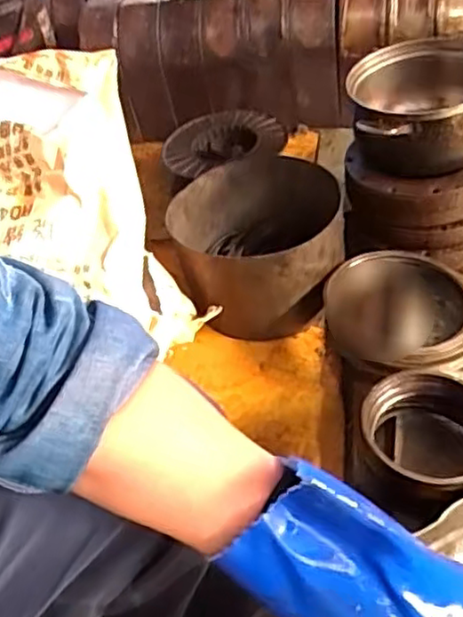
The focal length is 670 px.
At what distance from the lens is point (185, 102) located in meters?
1.424

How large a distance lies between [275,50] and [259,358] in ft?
2.126

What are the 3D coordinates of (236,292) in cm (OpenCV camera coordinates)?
(0.7, -2.4, 95.6)

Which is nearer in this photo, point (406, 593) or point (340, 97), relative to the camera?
point (406, 593)

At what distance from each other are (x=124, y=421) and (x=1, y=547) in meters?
0.128

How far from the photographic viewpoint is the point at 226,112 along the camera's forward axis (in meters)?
1.310

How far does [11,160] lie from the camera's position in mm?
933

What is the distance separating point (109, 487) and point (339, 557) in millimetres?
127

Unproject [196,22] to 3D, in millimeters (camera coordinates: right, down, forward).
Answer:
(-72, -587, 1367)

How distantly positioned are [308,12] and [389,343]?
2.415 feet

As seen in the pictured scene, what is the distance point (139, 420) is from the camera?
0.364 metres

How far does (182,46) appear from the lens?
137.0 cm

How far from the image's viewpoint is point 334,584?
32.9cm

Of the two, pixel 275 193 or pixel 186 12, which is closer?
pixel 275 193

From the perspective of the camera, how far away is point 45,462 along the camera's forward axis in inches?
13.91

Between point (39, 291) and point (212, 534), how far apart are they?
0.157m

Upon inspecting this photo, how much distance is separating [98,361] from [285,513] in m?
0.120

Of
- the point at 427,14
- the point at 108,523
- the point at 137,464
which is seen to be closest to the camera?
the point at 137,464

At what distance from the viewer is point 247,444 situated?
14.57 inches

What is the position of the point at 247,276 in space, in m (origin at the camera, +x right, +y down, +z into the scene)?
(0.022, -0.044, 0.927)

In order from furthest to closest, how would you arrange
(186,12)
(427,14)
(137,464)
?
(186,12) > (427,14) > (137,464)

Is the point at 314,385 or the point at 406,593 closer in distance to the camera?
the point at 406,593

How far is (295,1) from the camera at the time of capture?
1284 millimetres
